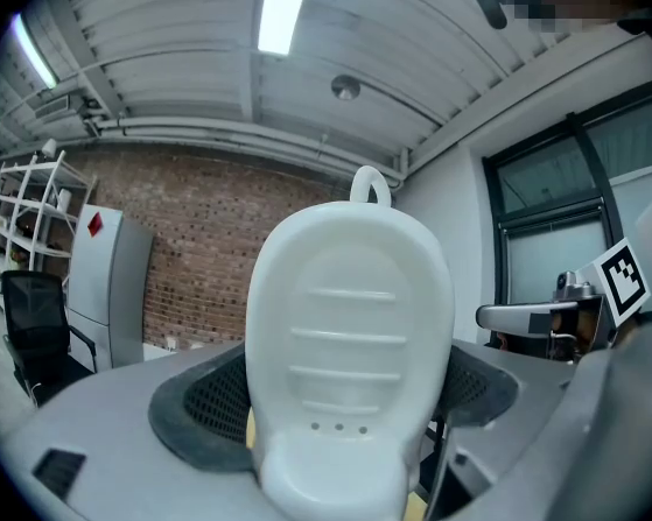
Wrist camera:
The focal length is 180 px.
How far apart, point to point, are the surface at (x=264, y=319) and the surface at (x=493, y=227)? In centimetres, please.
171.1 cm
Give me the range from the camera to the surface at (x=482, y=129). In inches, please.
36.2 in
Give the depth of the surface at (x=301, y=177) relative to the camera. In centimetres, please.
181.2 cm
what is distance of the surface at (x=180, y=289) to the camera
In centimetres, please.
139.0 cm
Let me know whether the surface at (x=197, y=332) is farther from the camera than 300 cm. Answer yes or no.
no
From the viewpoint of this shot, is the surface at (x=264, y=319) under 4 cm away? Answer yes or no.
no
